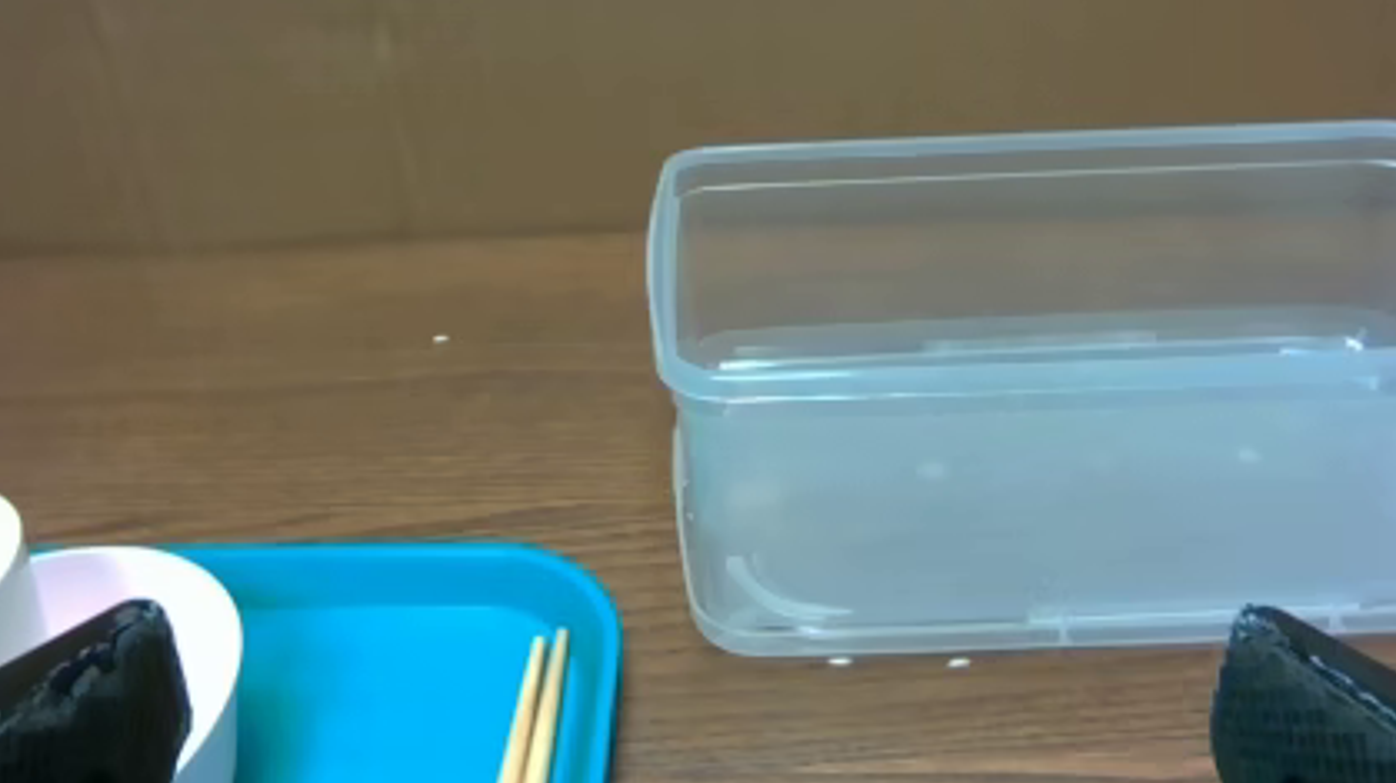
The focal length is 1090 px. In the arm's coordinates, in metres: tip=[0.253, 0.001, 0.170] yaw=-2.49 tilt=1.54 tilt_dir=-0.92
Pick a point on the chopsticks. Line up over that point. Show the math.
Chopsticks: at (528, 754)
Where the gripper would land: below the image
Gap right in the image ≈ -0.054 m
Gap up in the image ≈ 0.139 m
Image right, in the arm's axes = (cos(yaw), sin(yaw)) = (cos(-2.49), sin(-2.49)) = (-0.795, -0.606)
Image up, in the arm's axes = (-sin(yaw), cos(yaw)) = (0.606, -0.795)
Move = gap right · image right + gap up · image up = -0.054 · (-0.795, -0.606) + 0.139 · (0.606, -0.795) = (0.127, -0.078) m
New position = tip + move = (0.253, 0.001) + (0.127, -0.078) = (0.380, -0.077) m
Length of the move = √(0.127² + (-0.078)²) = 0.149 m
Lined up already (within 0.02 m)? 0.149 ≥ 0.02, so no
